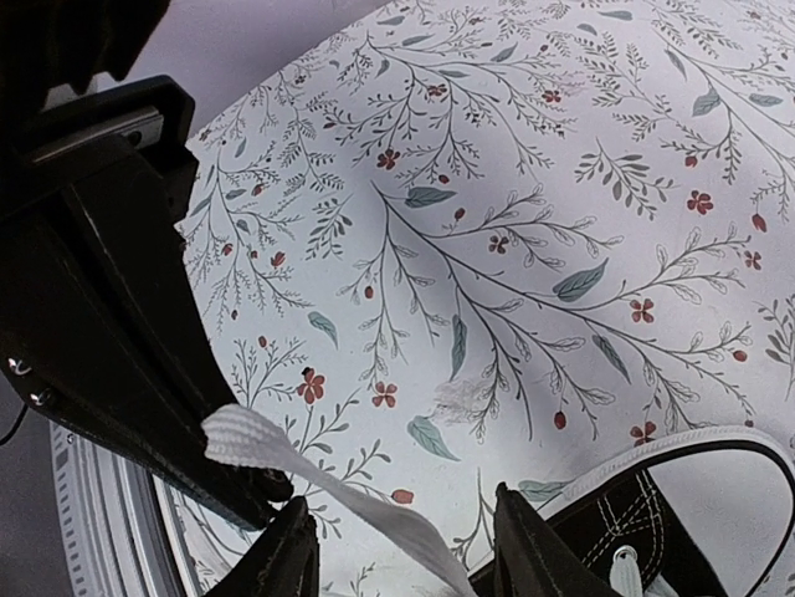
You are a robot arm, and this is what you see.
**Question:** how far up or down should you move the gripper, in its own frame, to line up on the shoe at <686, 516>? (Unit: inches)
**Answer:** down: 1.3 in

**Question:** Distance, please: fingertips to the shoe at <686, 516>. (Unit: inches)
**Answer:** 4.3 in

